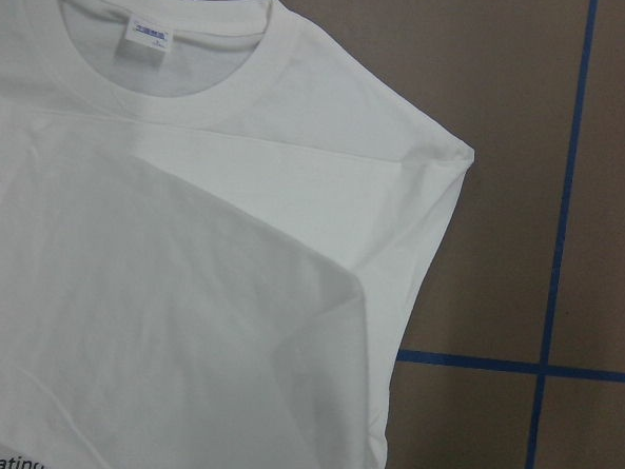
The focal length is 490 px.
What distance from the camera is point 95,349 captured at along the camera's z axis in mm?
298

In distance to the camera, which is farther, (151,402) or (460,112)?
(460,112)

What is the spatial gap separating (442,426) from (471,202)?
0.198m

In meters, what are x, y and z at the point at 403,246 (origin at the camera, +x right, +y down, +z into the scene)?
(0.075, 0.010, 0.406)

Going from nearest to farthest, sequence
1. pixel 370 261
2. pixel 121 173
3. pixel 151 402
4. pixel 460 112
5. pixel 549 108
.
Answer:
1. pixel 151 402
2. pixel 121 173
3. pixel 370 261
4. pixel 460 112
5. pixel 549 108

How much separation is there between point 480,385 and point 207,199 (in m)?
0.296

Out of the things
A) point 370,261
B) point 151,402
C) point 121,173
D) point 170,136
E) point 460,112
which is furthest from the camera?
point 460,112

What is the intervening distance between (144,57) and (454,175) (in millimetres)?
263

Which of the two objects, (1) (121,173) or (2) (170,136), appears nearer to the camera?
(1) (121,173)

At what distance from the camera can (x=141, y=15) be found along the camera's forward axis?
0.348 meters

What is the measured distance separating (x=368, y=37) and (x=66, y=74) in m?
0.232

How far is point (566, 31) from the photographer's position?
479 millimetres

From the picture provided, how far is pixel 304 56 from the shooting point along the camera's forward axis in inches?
15.33

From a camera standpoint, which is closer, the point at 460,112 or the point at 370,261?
the point at 370,261

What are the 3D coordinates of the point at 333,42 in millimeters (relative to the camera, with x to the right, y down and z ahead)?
(17, -154, 398)

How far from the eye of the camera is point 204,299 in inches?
11.60

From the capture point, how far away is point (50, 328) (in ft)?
0.983

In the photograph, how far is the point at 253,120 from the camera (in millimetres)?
374

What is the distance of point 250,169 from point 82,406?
0.195 meters

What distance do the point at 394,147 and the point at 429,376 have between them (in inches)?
7.82

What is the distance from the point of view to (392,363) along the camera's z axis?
399mm

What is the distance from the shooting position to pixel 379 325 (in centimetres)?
39.7

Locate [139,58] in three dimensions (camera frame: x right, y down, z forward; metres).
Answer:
(-0.122, -0.124, 0.348)
